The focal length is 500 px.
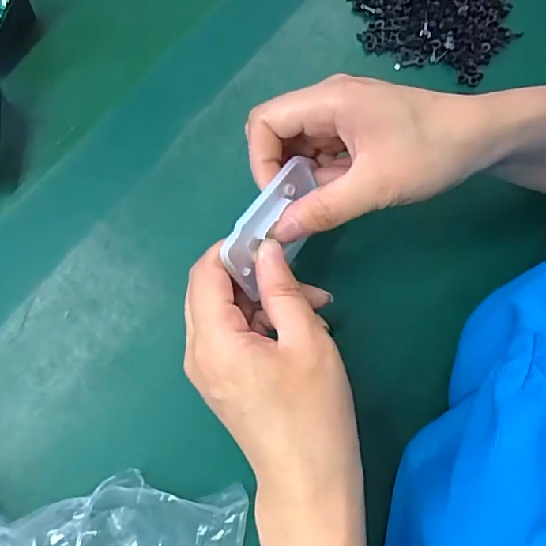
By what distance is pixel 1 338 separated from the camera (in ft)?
0.93

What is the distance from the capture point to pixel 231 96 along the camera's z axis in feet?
1.13

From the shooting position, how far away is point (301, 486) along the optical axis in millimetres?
197

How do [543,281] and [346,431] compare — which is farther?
[543,281]

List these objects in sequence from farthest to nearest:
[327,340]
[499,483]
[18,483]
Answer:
[18,483]
[327,340]
[499,483]

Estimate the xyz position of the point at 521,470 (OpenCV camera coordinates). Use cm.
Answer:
(8.7, 6.9, 18.4)

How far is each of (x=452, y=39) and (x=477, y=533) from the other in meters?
0.32

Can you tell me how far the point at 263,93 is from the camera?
34.6 cm

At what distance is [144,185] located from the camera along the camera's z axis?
1.070 feet

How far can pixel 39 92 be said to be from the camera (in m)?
0.33

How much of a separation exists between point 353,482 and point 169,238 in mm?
180

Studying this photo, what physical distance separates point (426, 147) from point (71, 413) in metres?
0.24

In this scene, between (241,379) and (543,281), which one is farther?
(543,281)

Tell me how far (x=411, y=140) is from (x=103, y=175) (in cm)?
20.3

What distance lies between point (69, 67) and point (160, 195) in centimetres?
11.4

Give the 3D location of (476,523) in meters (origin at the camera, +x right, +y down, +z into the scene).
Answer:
(0.072, 0.088, 0.186)

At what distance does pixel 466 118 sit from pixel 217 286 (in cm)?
13.3

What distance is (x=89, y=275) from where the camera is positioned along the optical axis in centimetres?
30.0

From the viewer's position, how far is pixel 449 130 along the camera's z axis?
0.22 meters

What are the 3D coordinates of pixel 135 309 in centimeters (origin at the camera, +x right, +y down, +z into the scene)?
(-8.4, 2.2, 30.1)

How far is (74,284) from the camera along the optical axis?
0.977 feet

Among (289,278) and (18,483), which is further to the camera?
(18,483)

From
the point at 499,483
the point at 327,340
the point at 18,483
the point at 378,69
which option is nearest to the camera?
the point at 499,483
